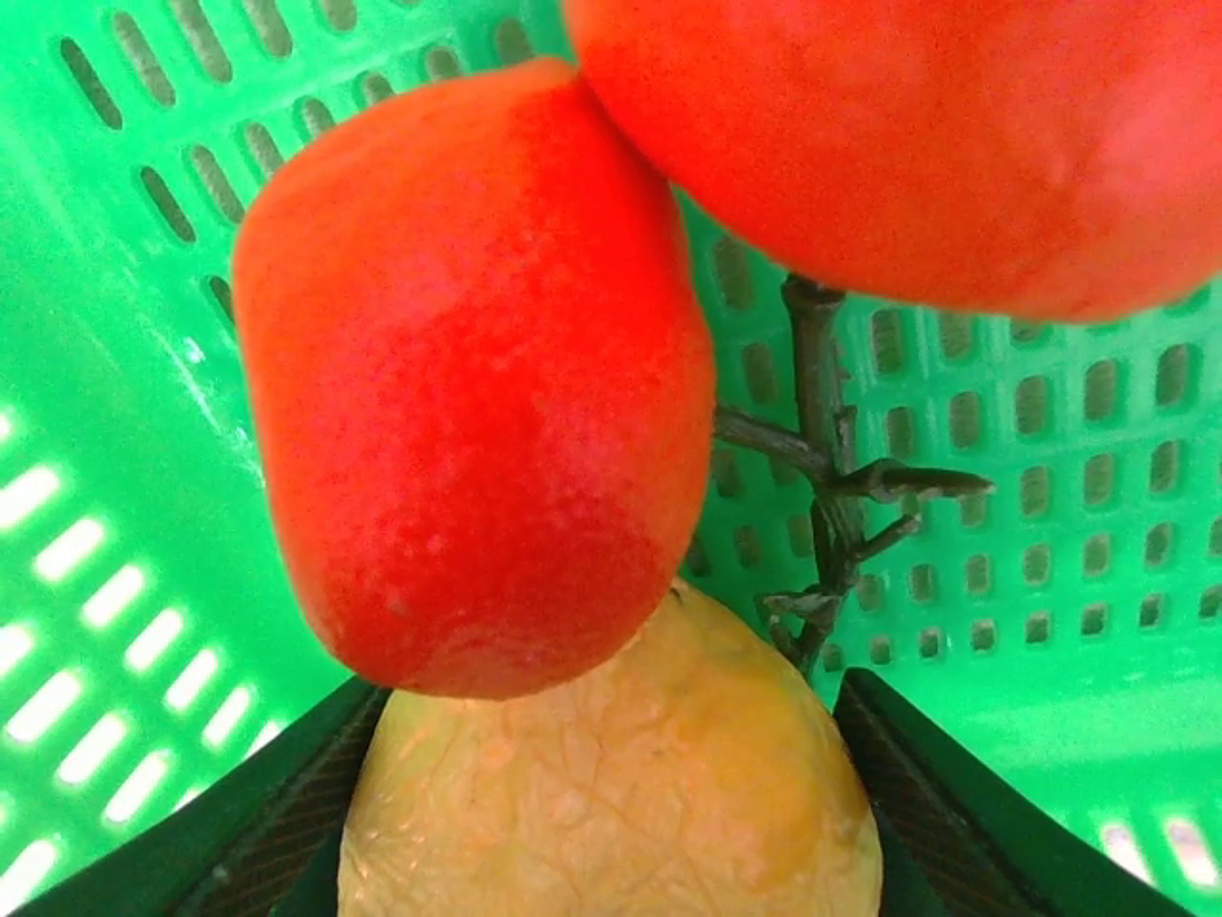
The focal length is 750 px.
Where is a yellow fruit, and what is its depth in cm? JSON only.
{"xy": [676, 782], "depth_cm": 6.9}
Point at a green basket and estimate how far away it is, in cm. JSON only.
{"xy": [1045, 616], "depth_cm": 9.6}
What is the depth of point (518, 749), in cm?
7.2
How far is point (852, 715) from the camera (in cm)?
8.4
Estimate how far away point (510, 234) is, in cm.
5.4
